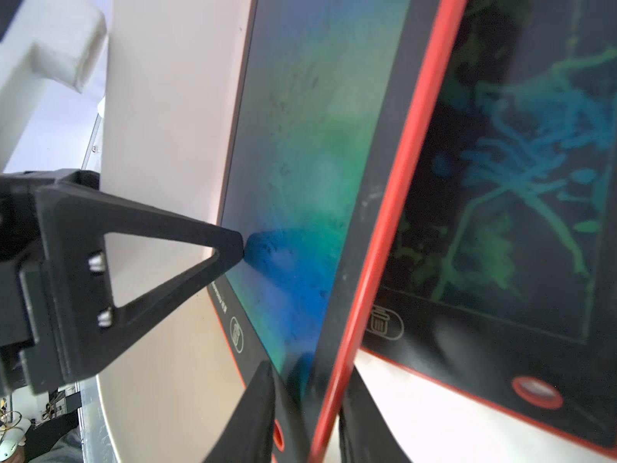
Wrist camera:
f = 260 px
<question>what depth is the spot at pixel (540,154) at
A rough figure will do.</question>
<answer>Approx. 8 cm</answer>
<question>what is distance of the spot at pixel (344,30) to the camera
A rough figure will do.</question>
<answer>Approx. 8 cm</answer>
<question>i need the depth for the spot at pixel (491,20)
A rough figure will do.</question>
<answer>Approx. 8 cm</answer>
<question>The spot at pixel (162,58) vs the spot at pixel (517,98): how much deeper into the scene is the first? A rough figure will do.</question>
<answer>Approx. 6 cm</answer>
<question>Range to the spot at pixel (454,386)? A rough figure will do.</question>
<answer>Approx. 10 cm</answer>
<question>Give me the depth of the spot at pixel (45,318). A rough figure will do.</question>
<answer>Approx. 9 cm</answer>
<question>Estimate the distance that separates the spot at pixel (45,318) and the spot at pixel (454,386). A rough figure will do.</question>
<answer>Approx. 15 cm</answer>
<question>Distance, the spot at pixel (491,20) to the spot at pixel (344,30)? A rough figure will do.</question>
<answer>Approx. 5 cm</answer>
